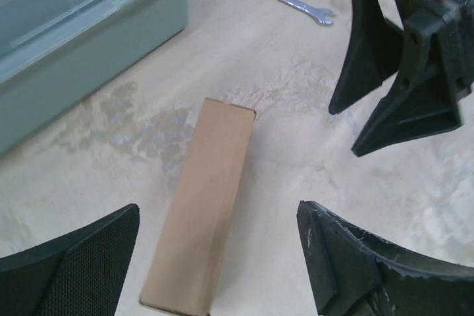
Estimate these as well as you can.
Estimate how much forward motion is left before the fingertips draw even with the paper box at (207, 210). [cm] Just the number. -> 4.0
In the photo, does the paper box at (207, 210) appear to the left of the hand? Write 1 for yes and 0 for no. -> 1
